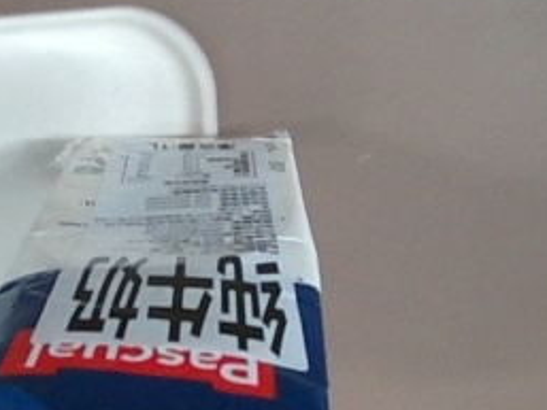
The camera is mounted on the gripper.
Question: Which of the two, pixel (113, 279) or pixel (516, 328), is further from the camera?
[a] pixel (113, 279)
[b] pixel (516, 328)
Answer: b

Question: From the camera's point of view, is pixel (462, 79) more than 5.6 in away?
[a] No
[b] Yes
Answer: b

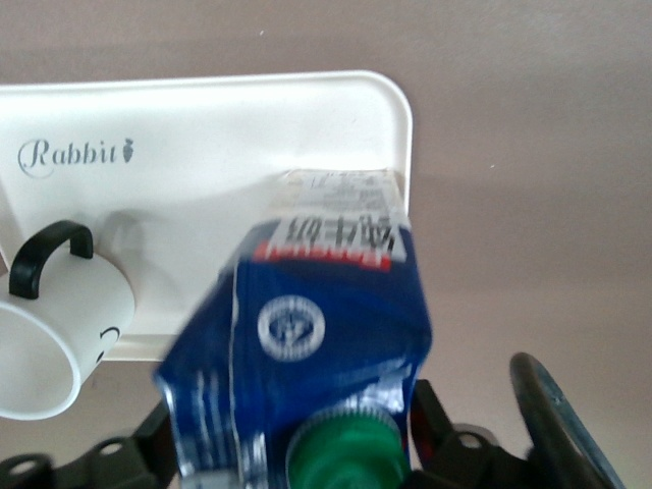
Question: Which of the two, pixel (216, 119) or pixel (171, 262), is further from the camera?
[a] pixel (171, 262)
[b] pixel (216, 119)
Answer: a

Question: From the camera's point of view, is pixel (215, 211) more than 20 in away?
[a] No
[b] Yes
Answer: a

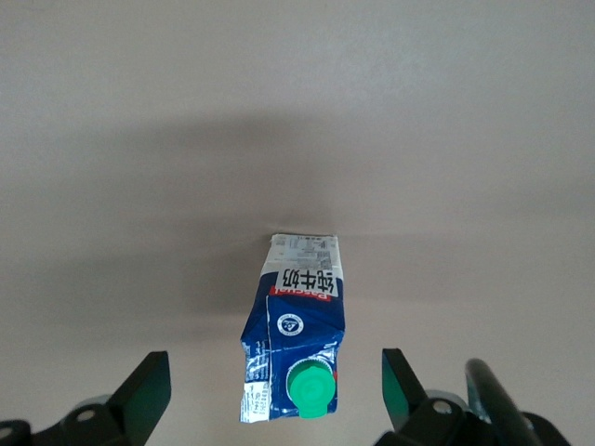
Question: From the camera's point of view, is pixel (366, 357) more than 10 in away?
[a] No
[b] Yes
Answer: b

